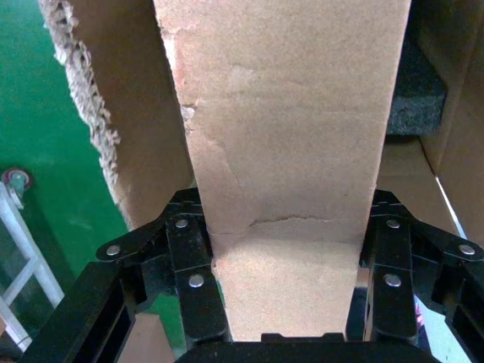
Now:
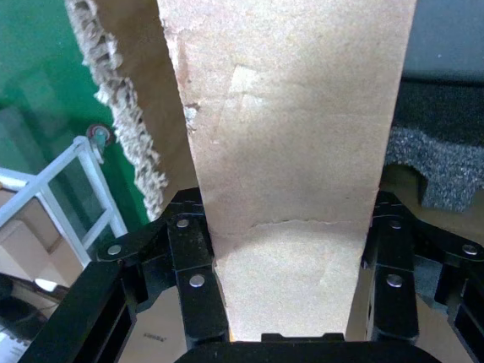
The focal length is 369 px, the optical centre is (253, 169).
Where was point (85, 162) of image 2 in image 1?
[2, 209]
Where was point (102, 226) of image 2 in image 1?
[26, 278]
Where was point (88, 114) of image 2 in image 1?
[0, 161]
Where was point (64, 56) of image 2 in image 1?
out of view
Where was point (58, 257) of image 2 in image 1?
out of view
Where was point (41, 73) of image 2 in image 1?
out of view
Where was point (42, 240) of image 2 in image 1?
out of view
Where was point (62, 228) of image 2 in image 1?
out of view
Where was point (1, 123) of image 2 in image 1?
out of view
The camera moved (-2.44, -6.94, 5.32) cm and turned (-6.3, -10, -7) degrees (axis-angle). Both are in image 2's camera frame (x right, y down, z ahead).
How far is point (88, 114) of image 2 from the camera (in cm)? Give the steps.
Same point in image 1: (0, 161)
Lens distortion: small
Corrected for the turn = (0, 161) rotated by (6.3, 10, 7) degrees = (88, 98)
Parallax in y = 98 - 114 = -16 px
Pixels from centre = 98 - 169 = -71 px
Depth = (focal length · move down - pixels from centre · move ahead) / parallax = (369 · (-6.94) - (-71) · 5.32) / (-16) = (-2560.86 - (-377.72)) / (-16) = -2183.14 / (-16) = 136.4 cm
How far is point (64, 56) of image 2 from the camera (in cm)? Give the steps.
Same point in image 1: out of view, so can't triangulate
Estimated depth ≈ 118.4 cm
